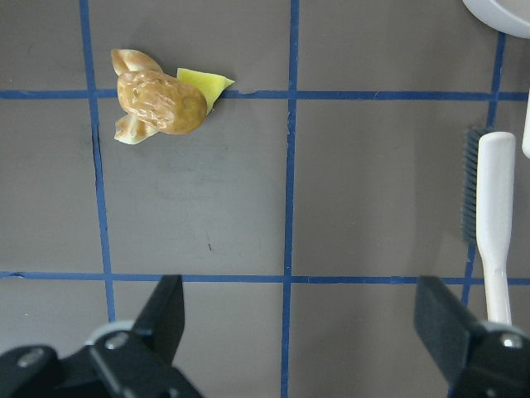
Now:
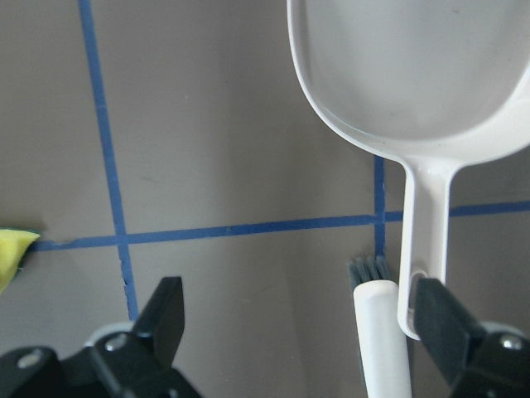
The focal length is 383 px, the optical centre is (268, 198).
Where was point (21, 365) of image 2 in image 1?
on the gripper
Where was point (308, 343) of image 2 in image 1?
[423, 196]
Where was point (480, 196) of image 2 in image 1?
out of view
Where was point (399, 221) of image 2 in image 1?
[509, 101]
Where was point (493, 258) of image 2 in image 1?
out of view
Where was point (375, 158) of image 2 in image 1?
[497, 47]
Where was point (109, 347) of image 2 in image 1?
on the gripper
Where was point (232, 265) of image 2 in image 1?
[373, 125]
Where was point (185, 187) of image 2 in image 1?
[349, 56]
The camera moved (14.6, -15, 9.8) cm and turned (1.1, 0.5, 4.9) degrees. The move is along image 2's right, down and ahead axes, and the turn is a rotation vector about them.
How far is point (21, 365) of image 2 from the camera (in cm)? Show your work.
Match in image 1: it moves with the camera, so can't triangulate
Depth by eye ≈ 9.1 cm
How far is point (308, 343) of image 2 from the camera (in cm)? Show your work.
Match in image 1: (423, 196)
Lens distortion: small
With the camera's turn undone = (423, 196) rotated by (-1.1, -0.5, -4.9) degrees = (419, 190)
Disparity in y = 190 - 343 = -153 px
Pixels from centre = 190 - 198 = -8 px
Depth = (focal length × move down - pixels from centre × move ahead) / disparity = (383 × (-15) - (-8) × 9.8) / (-153) = (-5745 - (-78.4)) / (-153) = -5666.6 / (-153) = 37.0 cm
